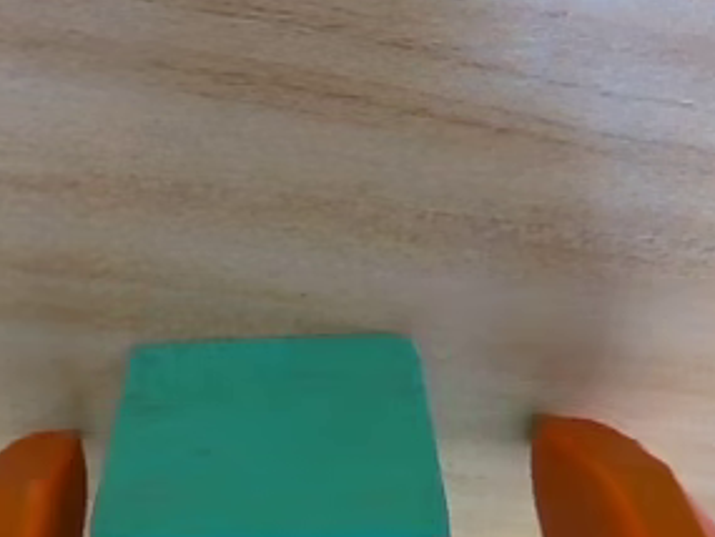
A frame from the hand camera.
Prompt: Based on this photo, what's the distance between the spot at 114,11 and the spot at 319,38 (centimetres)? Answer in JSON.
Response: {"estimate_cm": 2.4}

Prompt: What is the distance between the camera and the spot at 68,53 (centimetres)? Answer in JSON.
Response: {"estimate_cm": 11.9}

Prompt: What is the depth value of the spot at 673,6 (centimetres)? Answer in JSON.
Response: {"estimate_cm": 12.1}

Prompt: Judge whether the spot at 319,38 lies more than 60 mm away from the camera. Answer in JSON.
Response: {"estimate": true}

